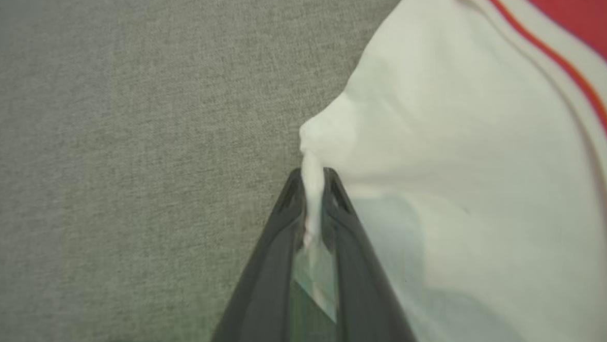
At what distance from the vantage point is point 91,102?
0.101m

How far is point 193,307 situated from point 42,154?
90mm

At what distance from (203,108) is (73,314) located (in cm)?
8.5

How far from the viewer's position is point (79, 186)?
94mm

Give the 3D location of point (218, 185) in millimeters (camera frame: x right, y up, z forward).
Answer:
(-29, -5, 87)

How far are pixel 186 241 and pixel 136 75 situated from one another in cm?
7.1

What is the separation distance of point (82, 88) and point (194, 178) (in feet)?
0.226

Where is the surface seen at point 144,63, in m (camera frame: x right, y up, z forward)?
(-0.065, 0.044, 0.101)

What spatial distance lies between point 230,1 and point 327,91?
0.060 metres

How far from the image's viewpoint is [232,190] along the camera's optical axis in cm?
8.6

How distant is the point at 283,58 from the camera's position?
0.308 ft

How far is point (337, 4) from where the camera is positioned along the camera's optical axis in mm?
96

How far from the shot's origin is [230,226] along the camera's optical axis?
0.084 meters

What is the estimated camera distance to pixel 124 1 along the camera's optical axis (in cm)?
11.1

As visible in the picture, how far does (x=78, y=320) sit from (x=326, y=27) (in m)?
0.138

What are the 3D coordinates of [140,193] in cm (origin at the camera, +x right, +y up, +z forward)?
(-5.8, -0.8, 9.0)

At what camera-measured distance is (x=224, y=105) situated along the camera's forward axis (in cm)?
9.3

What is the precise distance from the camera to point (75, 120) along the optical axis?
10.0cm
